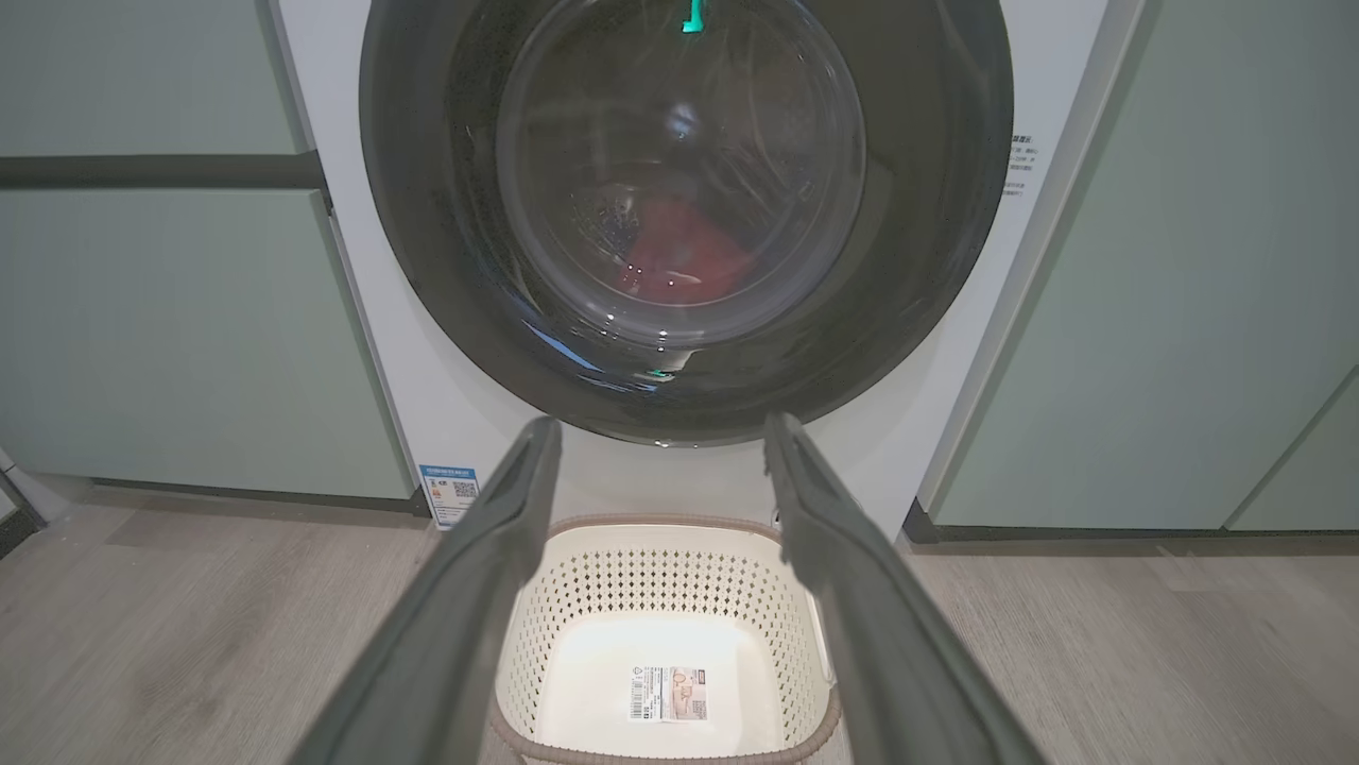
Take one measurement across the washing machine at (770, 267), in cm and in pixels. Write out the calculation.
True size ≈ 59.4 cm
Endpoints: (347, 267), (1010, 267)
Apparent size = 1010 - 347 = 663 px
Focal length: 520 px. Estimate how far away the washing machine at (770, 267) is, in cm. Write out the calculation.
Depth = focal length · true size / apparent size = 520 · 59.4 / 663 = 46.6 cm
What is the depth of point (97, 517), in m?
0.746
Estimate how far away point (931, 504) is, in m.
0.642
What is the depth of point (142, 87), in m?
0.388
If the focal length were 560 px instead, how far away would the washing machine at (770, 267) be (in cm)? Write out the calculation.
Depth = focal length · true size / apparent size = 560 · 59.4 / 663 = 50.2 cm
